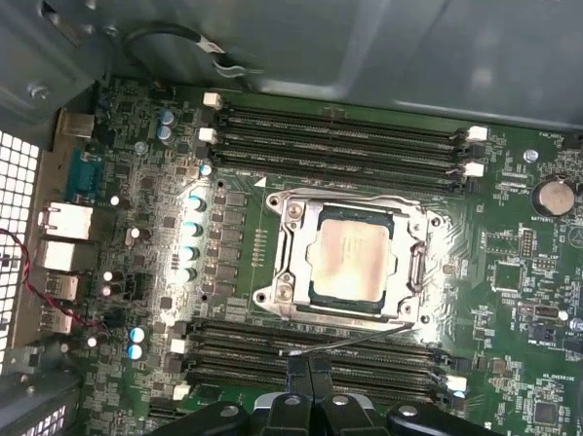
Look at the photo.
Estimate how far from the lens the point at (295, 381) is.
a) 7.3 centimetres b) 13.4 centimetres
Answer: b)
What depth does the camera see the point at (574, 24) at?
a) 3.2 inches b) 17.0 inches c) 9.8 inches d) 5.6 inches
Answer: d)
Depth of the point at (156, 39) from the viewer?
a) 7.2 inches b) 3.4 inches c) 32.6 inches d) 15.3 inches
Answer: a)
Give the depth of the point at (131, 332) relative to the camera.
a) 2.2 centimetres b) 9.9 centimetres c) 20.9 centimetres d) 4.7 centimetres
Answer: c)
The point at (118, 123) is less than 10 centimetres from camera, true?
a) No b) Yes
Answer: a)
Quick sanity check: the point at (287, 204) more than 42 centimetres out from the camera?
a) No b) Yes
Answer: a)
